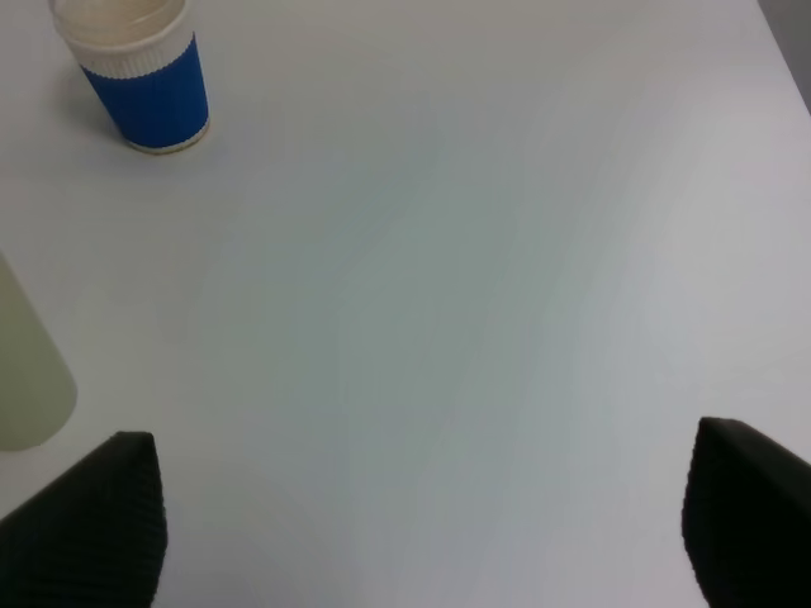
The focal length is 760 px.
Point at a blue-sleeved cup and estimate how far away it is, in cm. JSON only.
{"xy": [133, 47], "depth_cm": 41.1}
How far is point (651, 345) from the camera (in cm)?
39.7
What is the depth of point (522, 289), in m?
0.420
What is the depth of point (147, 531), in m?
0.111
